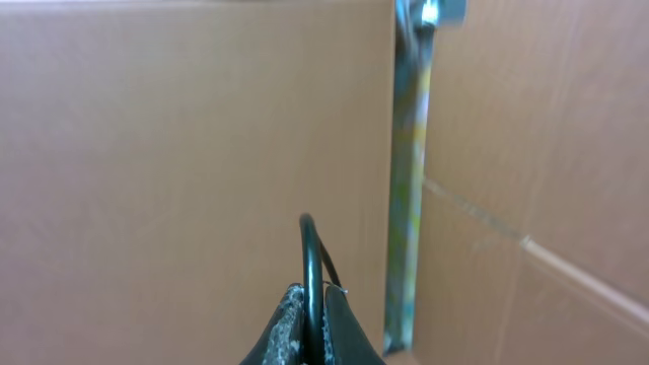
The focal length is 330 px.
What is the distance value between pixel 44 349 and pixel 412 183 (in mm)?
644

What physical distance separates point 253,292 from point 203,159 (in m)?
0.254

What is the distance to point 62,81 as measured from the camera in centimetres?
38.0

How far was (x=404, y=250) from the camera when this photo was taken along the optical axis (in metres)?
0.676

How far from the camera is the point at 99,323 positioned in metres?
0.500

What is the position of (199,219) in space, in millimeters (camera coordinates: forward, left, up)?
(491, 183, -58)

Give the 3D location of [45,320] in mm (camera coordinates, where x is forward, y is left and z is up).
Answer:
(472, 401, -203)

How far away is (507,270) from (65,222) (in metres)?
0.598

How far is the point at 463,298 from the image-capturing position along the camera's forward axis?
1.787 feet

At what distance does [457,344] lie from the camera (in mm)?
586

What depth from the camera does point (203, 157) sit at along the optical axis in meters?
0.460

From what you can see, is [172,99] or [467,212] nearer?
[172,99]

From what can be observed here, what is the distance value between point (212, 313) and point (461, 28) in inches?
23.12

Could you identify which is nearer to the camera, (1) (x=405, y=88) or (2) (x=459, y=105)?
(2) (x=459, y=105)

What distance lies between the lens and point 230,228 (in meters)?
0.513

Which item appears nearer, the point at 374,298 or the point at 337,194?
the point at 337,194

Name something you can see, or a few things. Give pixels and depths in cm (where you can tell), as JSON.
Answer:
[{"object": "thin black cable", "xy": [307, 252]}, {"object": "cardboard wall", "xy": [152, 152], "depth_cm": 43.7}]

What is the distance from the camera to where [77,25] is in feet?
1.205
